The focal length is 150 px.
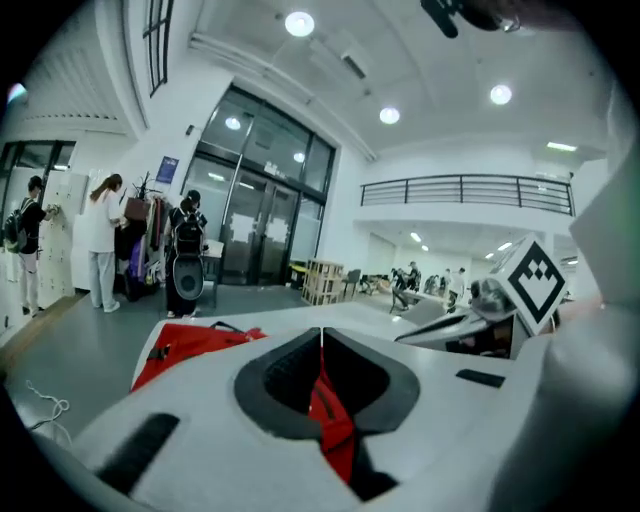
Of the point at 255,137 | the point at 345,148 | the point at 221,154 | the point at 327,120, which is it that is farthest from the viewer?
the point at 345,148

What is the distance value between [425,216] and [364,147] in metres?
2.952

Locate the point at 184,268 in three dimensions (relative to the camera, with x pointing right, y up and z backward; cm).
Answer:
(-141.7, -14.1, -127.7)

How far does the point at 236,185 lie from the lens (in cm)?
274.2

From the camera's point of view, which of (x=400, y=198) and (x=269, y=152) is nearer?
(x=269, y=152)

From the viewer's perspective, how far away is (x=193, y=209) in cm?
132.1

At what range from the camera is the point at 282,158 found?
3.341m

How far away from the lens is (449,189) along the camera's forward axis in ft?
9.748

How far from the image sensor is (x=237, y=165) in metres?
2.624

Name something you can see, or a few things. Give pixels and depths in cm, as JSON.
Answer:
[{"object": "red backpack", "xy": [191, 345], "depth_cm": 18.8}]

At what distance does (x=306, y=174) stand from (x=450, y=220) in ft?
12.757

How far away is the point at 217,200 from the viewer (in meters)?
2.561

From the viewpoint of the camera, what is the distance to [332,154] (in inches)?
171.51

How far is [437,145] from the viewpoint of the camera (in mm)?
3160

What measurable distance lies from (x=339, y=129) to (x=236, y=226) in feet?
12.956

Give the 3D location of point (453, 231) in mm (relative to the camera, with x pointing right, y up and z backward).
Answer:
(3728, 659, -3362)

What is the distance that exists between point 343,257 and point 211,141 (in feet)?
14.878

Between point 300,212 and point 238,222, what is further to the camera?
point 300,212
